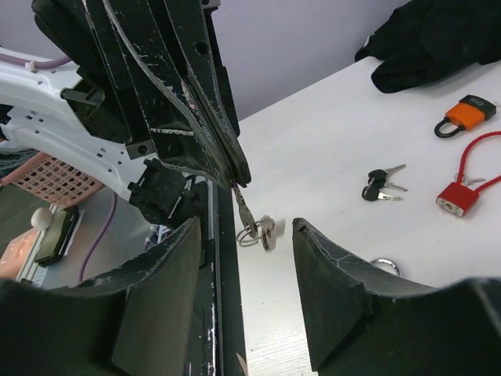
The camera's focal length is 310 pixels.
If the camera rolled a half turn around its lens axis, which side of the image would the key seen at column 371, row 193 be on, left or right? Left.
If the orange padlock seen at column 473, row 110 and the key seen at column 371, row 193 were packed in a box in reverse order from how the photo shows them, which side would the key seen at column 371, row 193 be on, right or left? Right.
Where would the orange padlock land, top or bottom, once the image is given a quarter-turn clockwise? Bottom.
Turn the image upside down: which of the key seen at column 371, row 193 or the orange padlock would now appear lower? The orange padlock.
